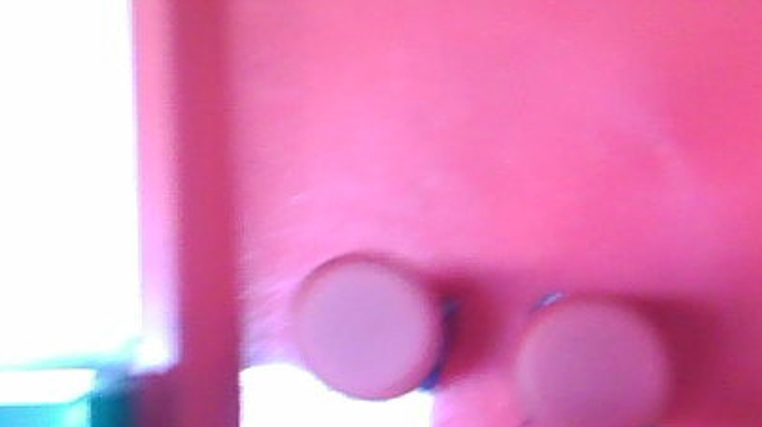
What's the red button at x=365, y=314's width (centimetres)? 3.5
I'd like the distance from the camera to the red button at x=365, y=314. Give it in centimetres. 22.3
